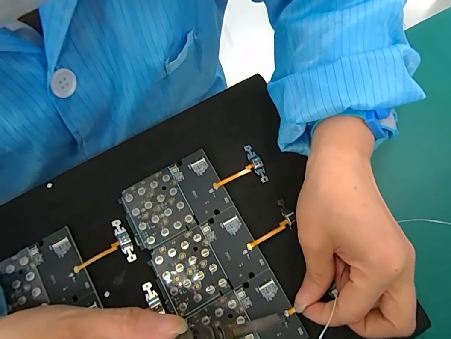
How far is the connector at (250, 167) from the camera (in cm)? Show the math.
Opposite edges: (214, 182), (267, 182)
True span ≈ 4.5 cm
Span in the image = 267 − 214 = 53 px
Focal length ≈ 310 px
Depth = focal length × true span / span in the image = 310 × 4.5 / 53 = 26.3 cm
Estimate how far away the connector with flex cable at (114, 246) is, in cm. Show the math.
Opposite edges: (73, 268), (132, 246)
True span ≈ 5.0 cm
Span in the image = √((132 − 73)² + (268 − 246)²) = 63 px
Depth = focal length × true span / span in the image = 310 × 5.0 / 63 = 24.6 cm
